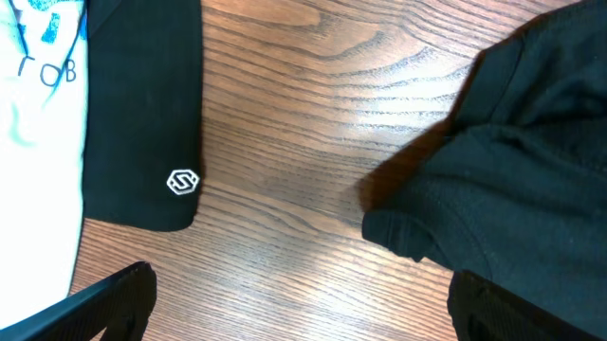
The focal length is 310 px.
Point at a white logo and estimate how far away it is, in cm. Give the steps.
Pixel: (182, 183)
Edges: (167, 182), (197, 182)
Apparent size = 197 - 167 = 30 px
True size ≈ 1.9 cm
Depth = focal length · true size / apparent size = 310 · 1.9 / 30 = 19.6 cm
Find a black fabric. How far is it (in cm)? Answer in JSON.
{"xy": [144, 31], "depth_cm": 18.9}
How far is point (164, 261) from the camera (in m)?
0.23
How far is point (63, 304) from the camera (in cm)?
6.5
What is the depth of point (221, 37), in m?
0.19
